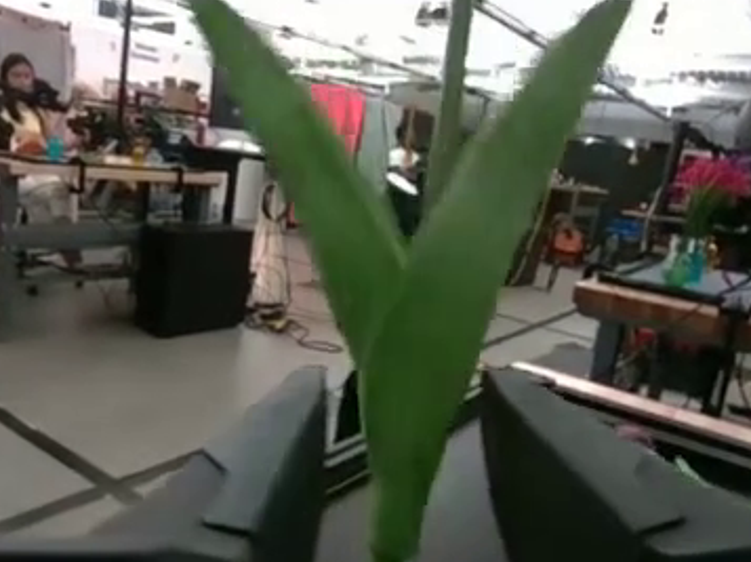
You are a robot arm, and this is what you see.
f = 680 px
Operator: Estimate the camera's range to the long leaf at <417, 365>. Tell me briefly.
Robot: 8.8 cm from the camera.
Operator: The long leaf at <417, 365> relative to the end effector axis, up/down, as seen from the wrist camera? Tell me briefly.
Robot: Should be 1.6 cm up.
